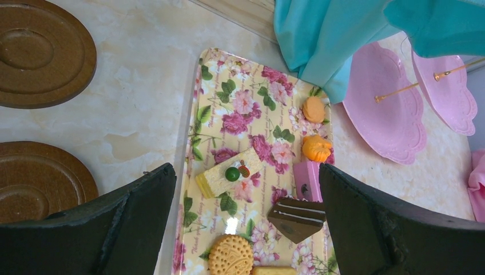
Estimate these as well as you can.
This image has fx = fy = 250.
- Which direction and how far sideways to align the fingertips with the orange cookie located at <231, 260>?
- Left: 0.015 meters.
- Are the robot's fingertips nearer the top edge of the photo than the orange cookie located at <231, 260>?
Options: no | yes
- yes
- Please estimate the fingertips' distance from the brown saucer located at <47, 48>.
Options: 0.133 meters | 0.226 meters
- 0.226 meters
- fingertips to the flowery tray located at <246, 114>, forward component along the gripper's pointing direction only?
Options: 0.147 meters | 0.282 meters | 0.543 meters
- 0.147 meters
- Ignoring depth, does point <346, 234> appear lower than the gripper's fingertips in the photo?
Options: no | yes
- yes
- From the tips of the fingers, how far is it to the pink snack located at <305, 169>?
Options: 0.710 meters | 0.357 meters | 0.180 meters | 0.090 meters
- 0.180 meters
